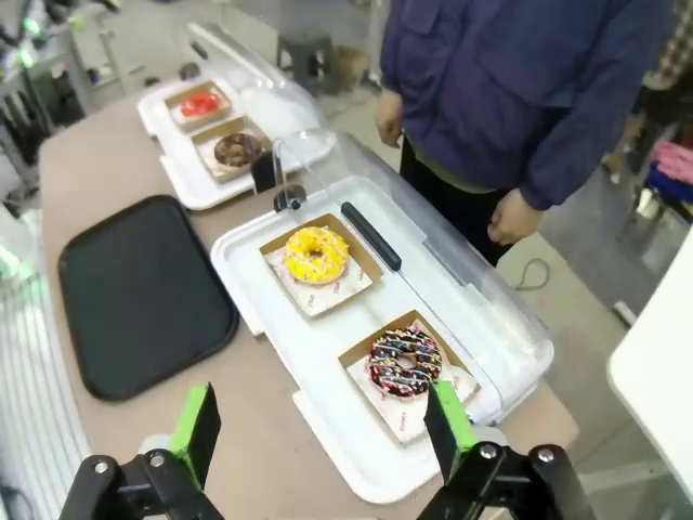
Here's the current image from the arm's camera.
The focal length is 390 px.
In camera coordinates, the spot at pixel (x=119, y=492) has a depth of 0.072m.
The spot at pixel (x=244, y=402) lies at roughly 0.471m from the camera.
From the camera's viewpoint, the closer of the spot at pixel (x=362, y=88) and the spot at pixel (x=576, y=301) is the spot at pixel (x=576, y=301).
The vector from the spot at pixel (x=244, y=402) to the spot at pixel (x=576, y=301) has a length of 1.583m.
The spot at pixel (x=119, y=492) and the spot at pixel (x=583, y=317) sit about 1.807m from each other.
